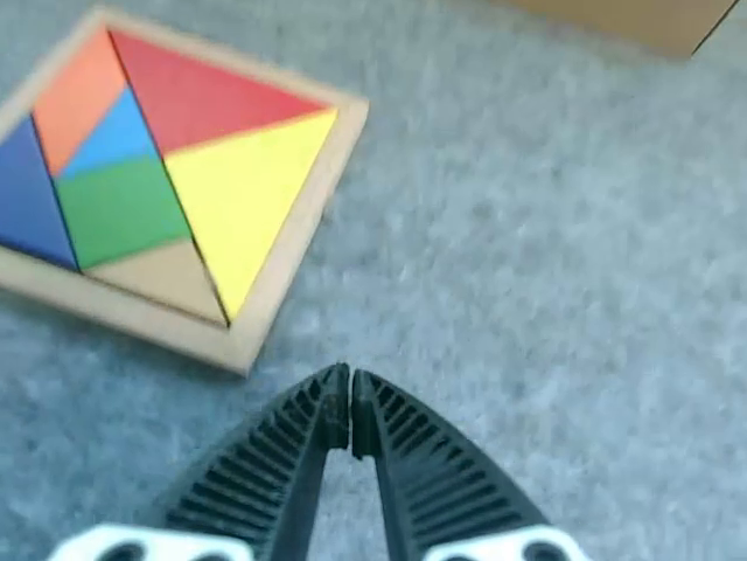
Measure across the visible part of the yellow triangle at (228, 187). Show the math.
Real size ~ 4.7 cm
Endpoints: (167, 156), (285, 216)
Apparent size = sqrt((285 - 167)**2 + (216 - 156)**2) = 132 px
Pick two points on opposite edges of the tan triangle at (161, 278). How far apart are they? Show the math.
Real size ~ 2.0 cm
Endpoints: (154, 300), (174, 243)
Apparent size = sqrt((174 - 154)**2 + (300 - 243)**2) = 60 px
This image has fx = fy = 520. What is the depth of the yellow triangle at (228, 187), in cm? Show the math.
Distance from the camera = focal length * real size / apparent size = 520 * 4.7 / 132 = 18.5 cm
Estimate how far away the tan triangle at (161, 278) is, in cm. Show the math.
Distance from the camera = focal length * real size / apparent size = 520 * 2.0 / 60 = 17.3 cm
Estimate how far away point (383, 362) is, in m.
0.177
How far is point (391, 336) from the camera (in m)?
0.182
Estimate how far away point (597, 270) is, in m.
0.207
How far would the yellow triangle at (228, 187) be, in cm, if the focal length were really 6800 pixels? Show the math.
Distance from the camera = focal length * real size / apparent size = 6800 * 4.7 / 132 = 242.1 cm
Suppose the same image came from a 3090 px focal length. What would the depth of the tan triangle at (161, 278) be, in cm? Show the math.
Distance from the camera = focal length * real size / apparent size = 3090 * 2.0 / 60 = 103.0 cm
